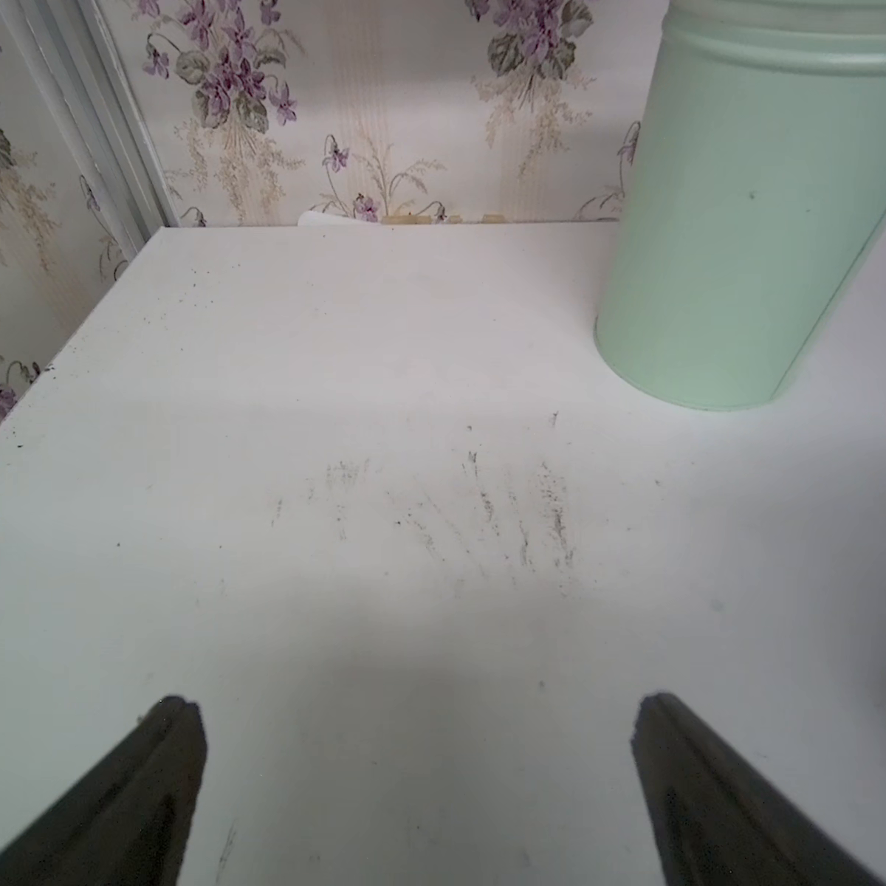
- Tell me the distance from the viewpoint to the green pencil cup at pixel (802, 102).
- 15.6 cm
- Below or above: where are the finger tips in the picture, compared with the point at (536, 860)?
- above
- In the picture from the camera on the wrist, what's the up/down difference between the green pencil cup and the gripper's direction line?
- up by 10.5 cm
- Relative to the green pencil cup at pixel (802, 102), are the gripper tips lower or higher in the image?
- lower
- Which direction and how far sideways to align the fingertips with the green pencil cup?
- right by 12.0 cm
